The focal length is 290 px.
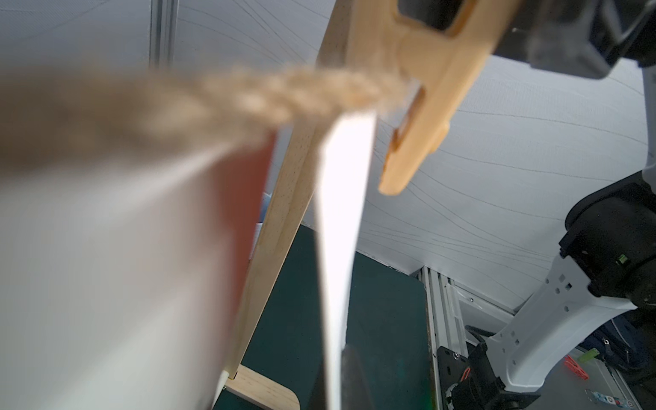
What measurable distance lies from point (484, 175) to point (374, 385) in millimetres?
431

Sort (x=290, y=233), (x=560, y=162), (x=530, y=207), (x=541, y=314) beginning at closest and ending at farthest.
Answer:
(x=290, y=233) < (x=541, y=314) < (x=560, y=162) < (x=530, y=207)

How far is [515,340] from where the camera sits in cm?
39.3

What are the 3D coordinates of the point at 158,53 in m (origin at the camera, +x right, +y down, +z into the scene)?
(-0.336, -0.282, 0.584)

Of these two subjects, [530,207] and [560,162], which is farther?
[530,207]

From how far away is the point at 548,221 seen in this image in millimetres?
600

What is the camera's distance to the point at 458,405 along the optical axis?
1.501 feet

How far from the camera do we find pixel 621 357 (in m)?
0.73

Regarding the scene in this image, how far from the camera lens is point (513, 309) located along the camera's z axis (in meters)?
0.74

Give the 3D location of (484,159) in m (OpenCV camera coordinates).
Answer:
(0.315, -0.086, 0.565)

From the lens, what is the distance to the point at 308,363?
445mm

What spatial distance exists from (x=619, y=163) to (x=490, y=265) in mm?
310

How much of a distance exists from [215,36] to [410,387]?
706 millimetres

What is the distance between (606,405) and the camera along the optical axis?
2.019 ft

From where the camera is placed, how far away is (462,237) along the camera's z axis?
26.22 inches

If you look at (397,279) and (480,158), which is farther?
(397,279)

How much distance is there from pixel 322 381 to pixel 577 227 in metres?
0.37

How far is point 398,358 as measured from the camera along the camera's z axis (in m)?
0.51

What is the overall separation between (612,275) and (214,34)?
2.291ft

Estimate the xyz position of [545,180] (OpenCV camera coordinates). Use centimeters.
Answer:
(43.6, -4.6, 55.9)

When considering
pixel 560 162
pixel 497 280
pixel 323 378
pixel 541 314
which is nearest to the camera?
pixel 323 378

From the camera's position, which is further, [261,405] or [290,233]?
[261,405]

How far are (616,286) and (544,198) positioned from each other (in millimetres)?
355
